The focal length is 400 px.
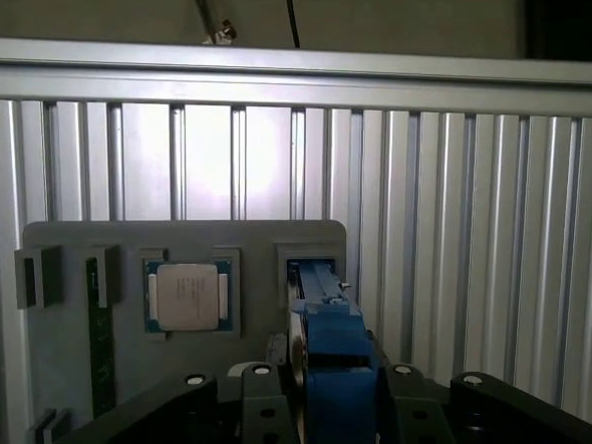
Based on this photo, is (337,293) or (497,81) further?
(497,81)

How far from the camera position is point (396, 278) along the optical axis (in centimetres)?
27.7

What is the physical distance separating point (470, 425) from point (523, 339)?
0.748 ft

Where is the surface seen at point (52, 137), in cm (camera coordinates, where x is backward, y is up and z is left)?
(-25.2, 5.4, 15.6)

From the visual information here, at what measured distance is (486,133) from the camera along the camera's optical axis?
0.277m

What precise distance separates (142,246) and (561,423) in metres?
0.228

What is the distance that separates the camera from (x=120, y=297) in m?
0.248

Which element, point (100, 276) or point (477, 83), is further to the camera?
point (477, 83)

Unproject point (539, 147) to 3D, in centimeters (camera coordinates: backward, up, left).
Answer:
(-28.2, 5.3, -17.3)

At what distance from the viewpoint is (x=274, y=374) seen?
0.357ft

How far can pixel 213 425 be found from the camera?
3.99 inches

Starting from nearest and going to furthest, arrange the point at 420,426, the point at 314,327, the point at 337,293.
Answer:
the point at 420,426, the point at 314,327, the point at 337,293

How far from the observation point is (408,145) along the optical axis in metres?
0.273

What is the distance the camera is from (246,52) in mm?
256

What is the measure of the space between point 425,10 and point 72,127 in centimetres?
102.0

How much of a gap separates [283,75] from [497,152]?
15.8 cm

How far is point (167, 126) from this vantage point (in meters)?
0.255

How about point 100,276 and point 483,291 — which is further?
point 483,291

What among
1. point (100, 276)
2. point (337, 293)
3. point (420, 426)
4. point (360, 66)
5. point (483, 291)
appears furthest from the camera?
point (483, 291)

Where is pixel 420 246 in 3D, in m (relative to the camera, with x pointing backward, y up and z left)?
(-0.277, -0.017, -0.087)

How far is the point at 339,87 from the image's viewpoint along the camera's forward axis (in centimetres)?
26.4

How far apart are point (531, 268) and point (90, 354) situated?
30.6 cm

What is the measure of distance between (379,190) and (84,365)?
22.7 cm
